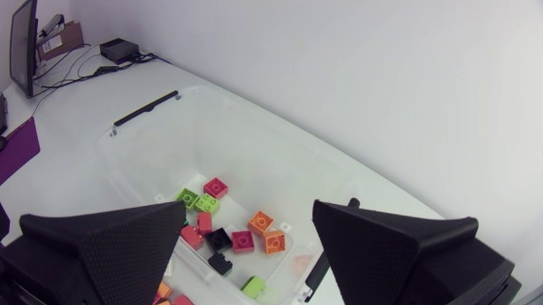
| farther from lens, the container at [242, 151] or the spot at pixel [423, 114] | spot at pixel [423, 114] |
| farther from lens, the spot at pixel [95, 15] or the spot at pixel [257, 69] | spot at pixel [95, 15] |
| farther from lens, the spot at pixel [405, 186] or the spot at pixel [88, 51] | spot at pixel [88, 51] |
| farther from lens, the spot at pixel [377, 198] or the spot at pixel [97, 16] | spot at pixel [97, 16] |
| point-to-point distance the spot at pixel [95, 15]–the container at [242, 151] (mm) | 1589 |
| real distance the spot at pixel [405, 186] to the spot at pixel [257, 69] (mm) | 510 |
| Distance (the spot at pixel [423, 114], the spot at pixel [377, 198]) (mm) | 216 |
